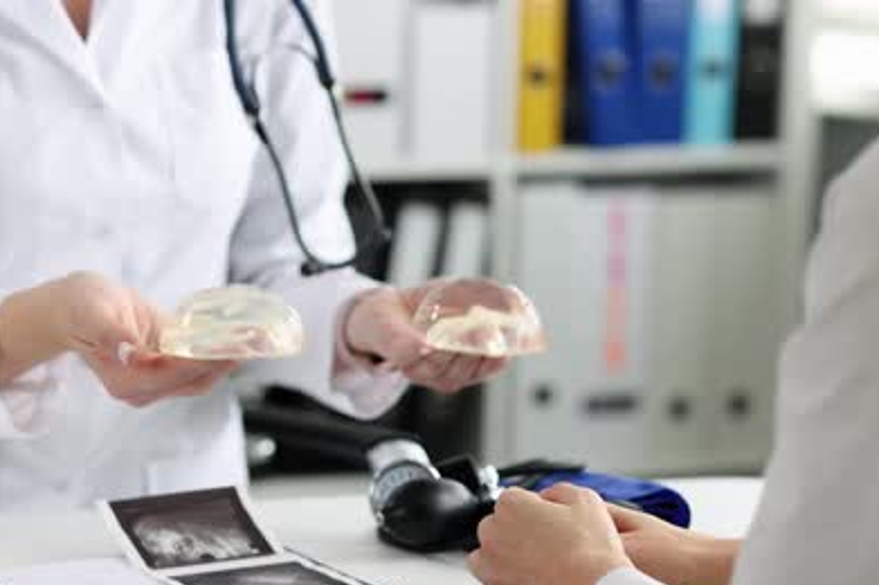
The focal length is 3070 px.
Q: From where this photo was taken, how far away is the blue object on desk at (619, 491)?
A: about 7.6 feet
